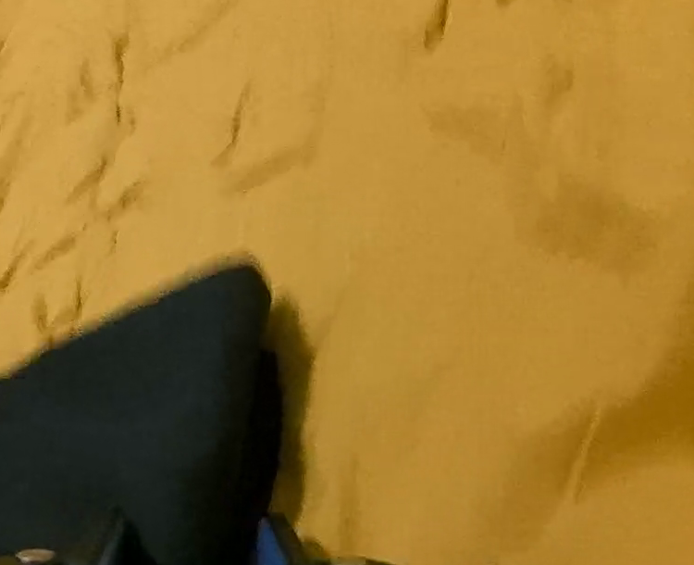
Estimate the camera's range to the spot at column 674, row 101. (in cm)
Answer:
Approximately 18.1 centimeters.
What's the distance to the spot at column 49, row 257 from the camera position in cm?
Answer:
Approximately 36.4 centimeters.
Distance of the spot at column 191, row 392 from the lens in cm?
Answer:
Approximately 16.7 centimeters.
Which is nearer in depth, the spot at column 6, row 16 or the spot at column 422, row 462?
Answer:
The spot at column 422, row 462.
What's the depth to the spot at column 594, row 58 in cm?
Answer:
Approximately 21.9 centimeters.
The spot at column 6, row 16 and the spot at column 674, row 101: distance in cm?
Answer:
Approximately 96.2 centimeters.
How far does the spot at column 593, row 238 lie from the point of view of this shot in cm?
Answer:
Approximately 16.8 centimeters.
